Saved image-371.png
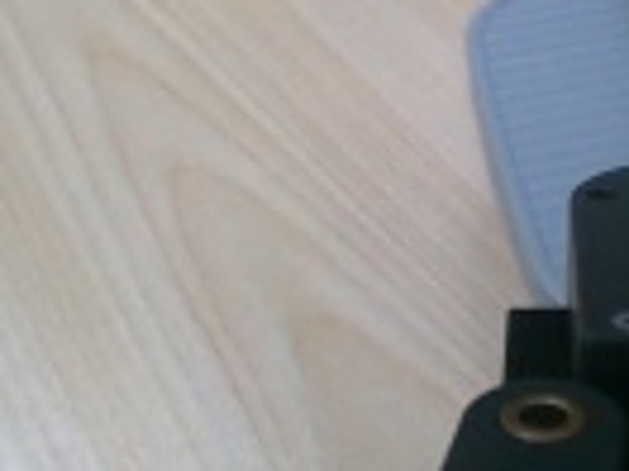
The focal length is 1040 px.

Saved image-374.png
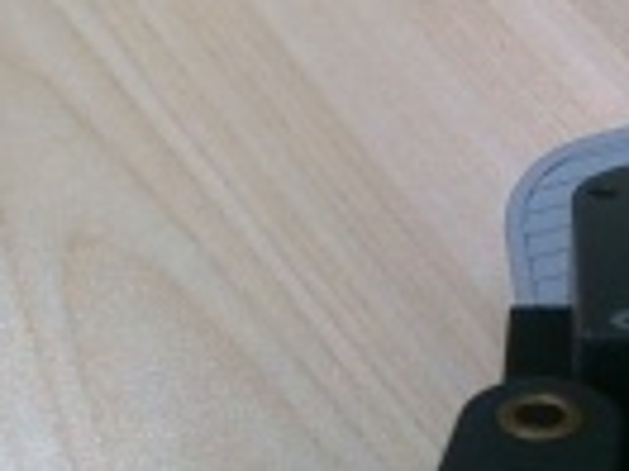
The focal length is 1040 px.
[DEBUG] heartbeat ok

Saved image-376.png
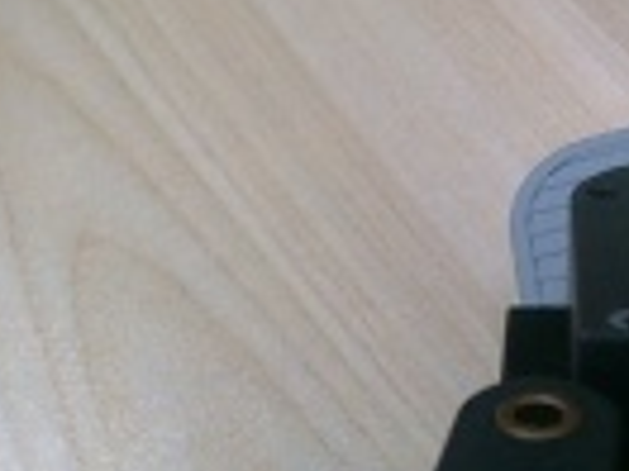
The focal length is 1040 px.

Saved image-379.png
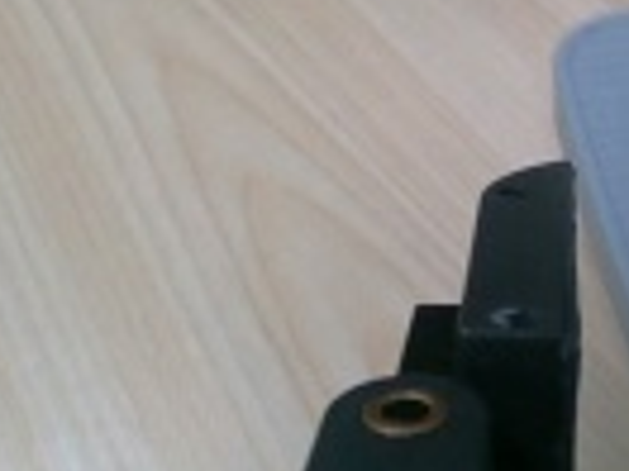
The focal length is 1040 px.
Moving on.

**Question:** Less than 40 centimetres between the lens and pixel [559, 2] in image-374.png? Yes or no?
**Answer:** Yes

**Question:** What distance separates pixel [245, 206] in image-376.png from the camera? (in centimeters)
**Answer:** 14.1 centimetres

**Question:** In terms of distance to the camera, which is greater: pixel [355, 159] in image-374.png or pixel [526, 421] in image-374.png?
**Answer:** Pixel [355, 159] in image-374.png

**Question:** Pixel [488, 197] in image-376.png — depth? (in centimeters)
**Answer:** 13.6 centimetres

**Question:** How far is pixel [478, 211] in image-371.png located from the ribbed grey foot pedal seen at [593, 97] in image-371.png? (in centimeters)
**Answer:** 3.5 centimetres

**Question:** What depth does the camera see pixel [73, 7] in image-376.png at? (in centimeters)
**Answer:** 16.9 centimetres

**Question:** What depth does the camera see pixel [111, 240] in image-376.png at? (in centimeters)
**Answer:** 14.2 centimetres

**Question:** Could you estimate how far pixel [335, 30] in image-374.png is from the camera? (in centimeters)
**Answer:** 15.8 centimetres

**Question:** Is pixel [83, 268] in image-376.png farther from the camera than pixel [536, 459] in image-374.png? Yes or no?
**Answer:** Yes

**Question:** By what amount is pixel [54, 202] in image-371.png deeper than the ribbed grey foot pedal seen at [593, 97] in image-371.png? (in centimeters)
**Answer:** 5.1 centimetres

